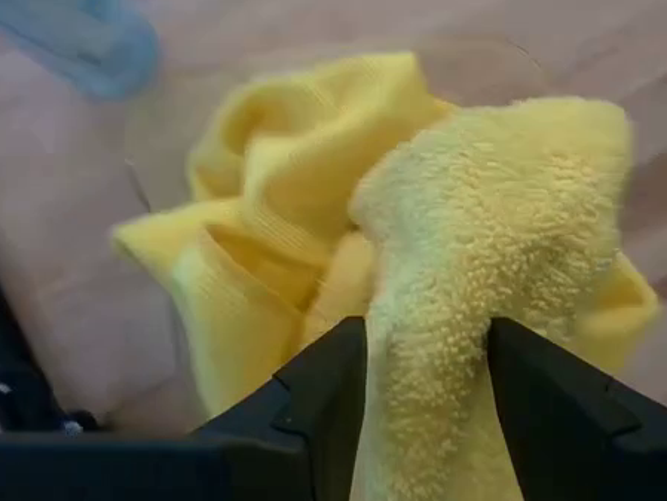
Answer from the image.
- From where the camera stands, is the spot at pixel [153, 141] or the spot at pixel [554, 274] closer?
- the spot at pixel [554, 274]
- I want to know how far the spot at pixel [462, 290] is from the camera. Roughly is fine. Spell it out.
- one hundred eight millimetres
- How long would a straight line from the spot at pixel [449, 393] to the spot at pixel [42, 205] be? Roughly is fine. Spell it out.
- two hundred eighty millimetres
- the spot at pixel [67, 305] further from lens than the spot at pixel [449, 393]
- yes
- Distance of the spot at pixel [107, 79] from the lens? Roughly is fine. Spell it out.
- two hundred seventy-nine millimetres
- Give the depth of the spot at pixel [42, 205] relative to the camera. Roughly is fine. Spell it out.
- three hundred one millimetres
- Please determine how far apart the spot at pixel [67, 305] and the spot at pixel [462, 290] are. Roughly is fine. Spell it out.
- two hundred sixty-four millimetres
